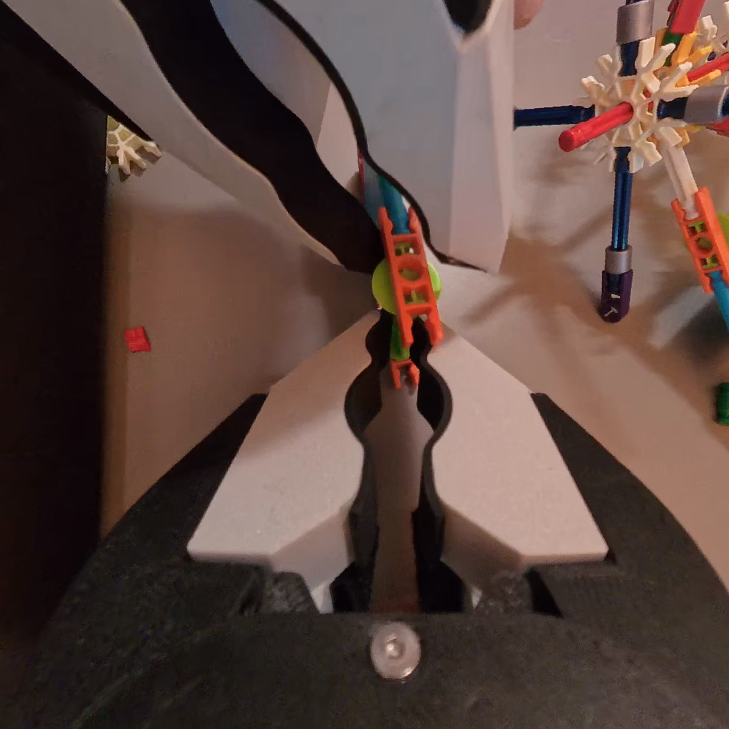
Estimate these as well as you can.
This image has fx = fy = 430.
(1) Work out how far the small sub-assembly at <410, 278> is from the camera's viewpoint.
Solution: 11.2 centimeters.
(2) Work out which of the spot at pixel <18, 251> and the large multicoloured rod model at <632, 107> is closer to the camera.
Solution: The large multicoloured rod model at <632, 107>.
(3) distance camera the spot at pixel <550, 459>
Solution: 7.7 centimeters.
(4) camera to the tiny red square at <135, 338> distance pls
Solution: 16.3 centimeters.
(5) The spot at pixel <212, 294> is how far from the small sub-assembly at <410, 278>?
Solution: 9.2 centimeters.
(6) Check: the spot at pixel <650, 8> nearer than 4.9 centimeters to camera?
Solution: No.
